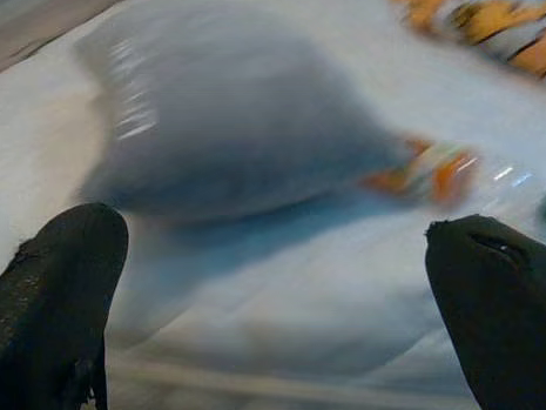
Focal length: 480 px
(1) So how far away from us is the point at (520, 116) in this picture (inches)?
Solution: 23.4 inches.
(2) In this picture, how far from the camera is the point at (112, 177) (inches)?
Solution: 13.7 inches.
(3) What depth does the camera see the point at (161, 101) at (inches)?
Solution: 14.5 inches.
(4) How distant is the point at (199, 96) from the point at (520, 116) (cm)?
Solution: 41.7 centimetres.
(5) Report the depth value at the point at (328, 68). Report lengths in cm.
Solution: 42.7 centimetres.
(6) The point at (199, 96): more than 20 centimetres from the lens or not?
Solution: Yep.
